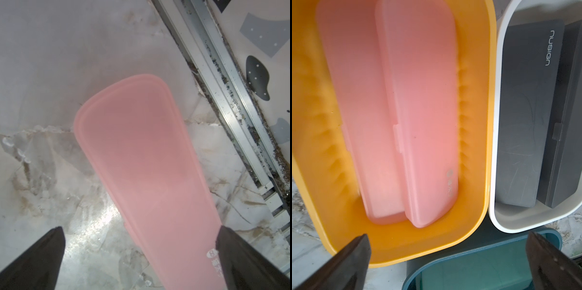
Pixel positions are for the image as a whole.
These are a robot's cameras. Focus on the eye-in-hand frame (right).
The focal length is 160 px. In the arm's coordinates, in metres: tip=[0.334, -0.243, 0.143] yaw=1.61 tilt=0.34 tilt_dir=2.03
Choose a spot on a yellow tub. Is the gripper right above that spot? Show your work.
Yellow tub: at (491, 100)
Where the gripper would land: (423, 172)
Gap right in the image ≈ 0.058 m
Gap up in the image ≈ 0.072 m
Image right, in the arm's axes = (cos(yaw), sin(yaw)) = (cos(1.61), sin(1.61)) = (-0.039, 0.999)
Image up, in the arm's axes = (-sin(yaw), cos(yaw)) = (-0.999, -0.039)
Move = gap right × image right + gap up × image up = 0.058 × (-0.039, 0.999) + 0.072 × (-0.999, -0.039) = (-0.074, 0.055) m
Goal = tip + move = (0.334, -0.243) + (-0.074, 0.055) = (0.260, -0.188) m
Length of the move = √((-0.074)² + 0.055²) = 0.092 m
Lined up (within 0.02 m)? 0.092 ≥ 0.02, so no
